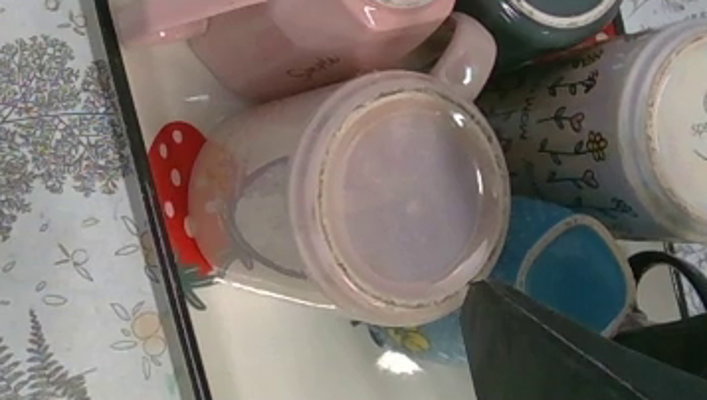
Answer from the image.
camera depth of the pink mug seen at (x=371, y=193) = 11 inches
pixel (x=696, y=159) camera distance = 13 inches
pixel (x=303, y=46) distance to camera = 12 inches
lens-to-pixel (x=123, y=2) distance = 14 inches
